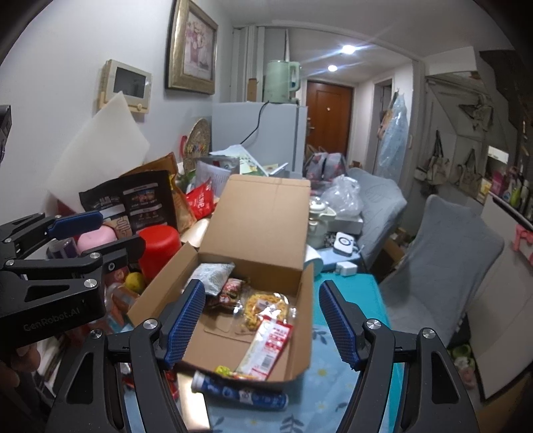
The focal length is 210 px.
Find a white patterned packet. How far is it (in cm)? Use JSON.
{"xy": [213, 273], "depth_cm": 38.7}
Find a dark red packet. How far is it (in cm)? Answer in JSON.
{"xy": [227, 295], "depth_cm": 39.5}
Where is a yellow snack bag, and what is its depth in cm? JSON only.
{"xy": [263, 308], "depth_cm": 38.1}
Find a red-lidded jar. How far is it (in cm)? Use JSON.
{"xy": [158, 248], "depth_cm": 35.4}
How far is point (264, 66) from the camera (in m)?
1.28
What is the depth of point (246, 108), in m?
0.93
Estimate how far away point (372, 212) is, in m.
0.70
